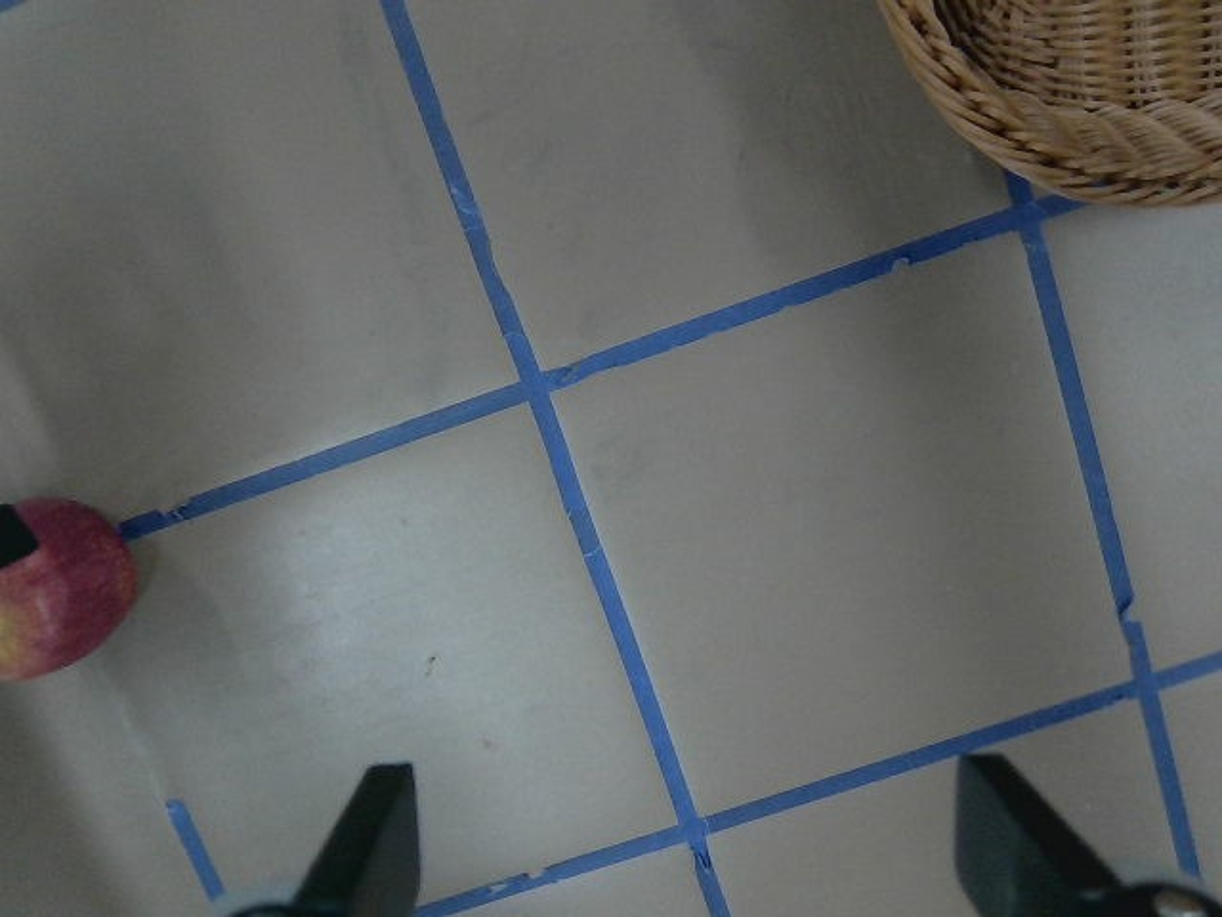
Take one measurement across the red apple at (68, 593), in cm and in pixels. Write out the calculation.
Actual size ≈ 7.4 cm
Edge pixels: (68, 501), (68, 663)
Size in pixels = 663 - 501 = 162 px
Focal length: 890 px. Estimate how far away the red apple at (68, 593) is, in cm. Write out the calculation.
Distance = focal length × actual size / size in pixels = 890 × 7.4 / 162 = 40.7 cm
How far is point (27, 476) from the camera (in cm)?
42.1
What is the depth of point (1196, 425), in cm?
41.7
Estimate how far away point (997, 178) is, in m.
0.397
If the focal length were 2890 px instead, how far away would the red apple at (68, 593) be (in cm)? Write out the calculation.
Distance = focal length × actual size / size in pixels = 2890 × 7.4 / 162 = 132.0 cm
